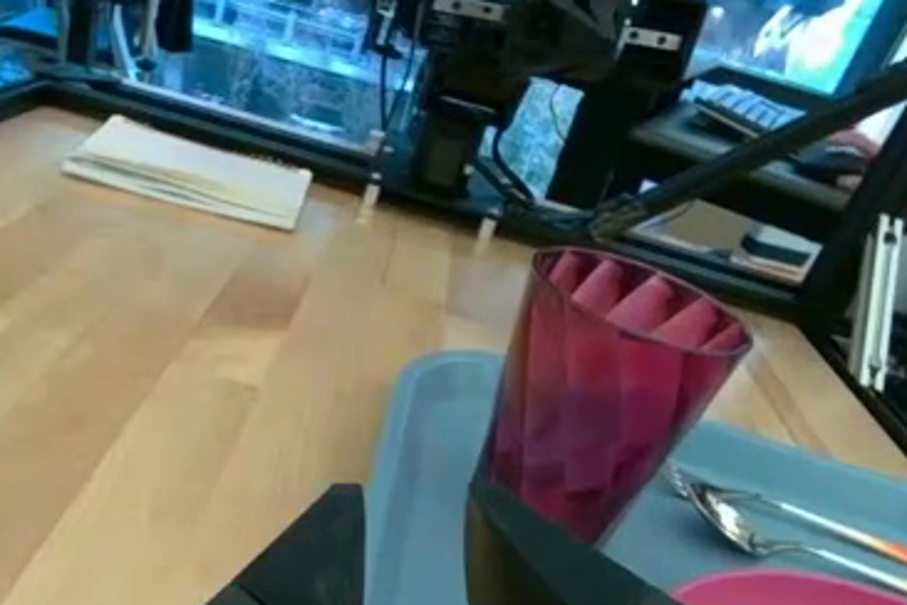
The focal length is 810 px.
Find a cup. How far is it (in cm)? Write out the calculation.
Pixel: (630, 348)
Opposite edges: (517, 330), (676, 441)
Size in pixels = sqrt((676 - 517)^2 + (441 - 330)^2) = 194 px
True size ≈ 7.6 cm
Distance = focal length * true size / size in pixels = 810 * 7.6 / 194 = 31.7 cm
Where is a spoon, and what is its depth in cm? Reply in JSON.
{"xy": [739, 531], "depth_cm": 39.4}
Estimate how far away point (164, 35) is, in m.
3.101
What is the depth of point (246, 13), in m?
3.345
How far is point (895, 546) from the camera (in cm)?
42.6
